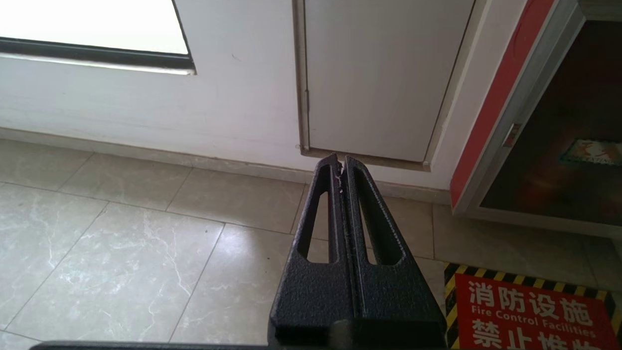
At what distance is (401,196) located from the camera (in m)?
1.466

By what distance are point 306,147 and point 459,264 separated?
31.00 inches

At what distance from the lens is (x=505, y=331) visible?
1.084 metres

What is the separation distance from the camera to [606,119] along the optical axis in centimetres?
86.2

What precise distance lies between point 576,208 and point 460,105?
533mm

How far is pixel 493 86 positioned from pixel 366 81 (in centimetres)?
41.1

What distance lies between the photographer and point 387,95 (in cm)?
119.0

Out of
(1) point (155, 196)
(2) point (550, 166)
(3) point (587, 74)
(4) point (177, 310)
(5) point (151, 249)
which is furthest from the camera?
(1) point (155, 196)

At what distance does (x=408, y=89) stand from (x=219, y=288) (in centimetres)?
100.9

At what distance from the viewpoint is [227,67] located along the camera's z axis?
1206 mm

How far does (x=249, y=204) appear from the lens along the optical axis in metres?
1.471

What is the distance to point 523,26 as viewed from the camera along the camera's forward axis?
863mm

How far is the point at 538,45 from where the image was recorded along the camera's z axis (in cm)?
78.0

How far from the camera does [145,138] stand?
156.6cm

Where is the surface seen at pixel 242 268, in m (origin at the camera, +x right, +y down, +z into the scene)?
(-0.268, 0.367, 1.259)

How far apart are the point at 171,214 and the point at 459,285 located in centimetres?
122.4

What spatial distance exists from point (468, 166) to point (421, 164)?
23.8 centimetres

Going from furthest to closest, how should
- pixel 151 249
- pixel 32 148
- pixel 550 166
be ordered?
pixel 32 148 → pixel 151 249 → pixel 550 166

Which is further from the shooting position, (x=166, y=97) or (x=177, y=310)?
(x=166, y=97)

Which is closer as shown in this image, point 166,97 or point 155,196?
point 166,97

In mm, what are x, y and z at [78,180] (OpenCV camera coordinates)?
(-1139, 28, 1566)

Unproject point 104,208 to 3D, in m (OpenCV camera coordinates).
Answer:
(-0.938, 0.153, 1.453)
